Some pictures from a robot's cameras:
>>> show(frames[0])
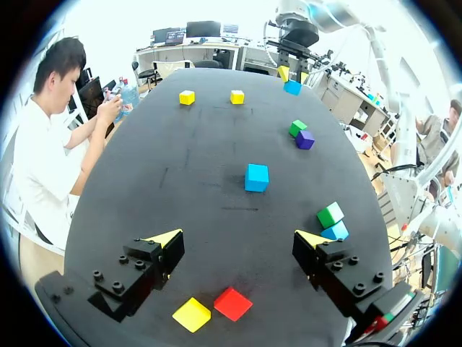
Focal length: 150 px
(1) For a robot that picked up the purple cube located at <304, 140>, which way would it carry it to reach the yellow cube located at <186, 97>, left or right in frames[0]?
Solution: Left
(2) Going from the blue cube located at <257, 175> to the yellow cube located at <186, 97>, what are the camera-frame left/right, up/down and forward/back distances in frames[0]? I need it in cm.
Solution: 16.3cm left, 20.6cm up, 12.0cm forward
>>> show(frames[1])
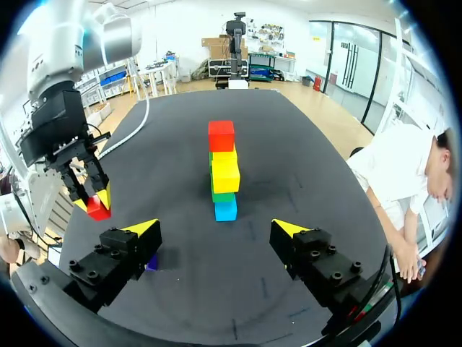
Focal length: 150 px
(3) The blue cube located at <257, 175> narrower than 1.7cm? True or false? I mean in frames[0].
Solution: False
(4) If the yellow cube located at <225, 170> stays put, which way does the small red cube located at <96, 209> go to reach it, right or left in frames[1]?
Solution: Right
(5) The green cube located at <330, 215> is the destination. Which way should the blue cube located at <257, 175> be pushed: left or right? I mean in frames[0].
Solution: Right
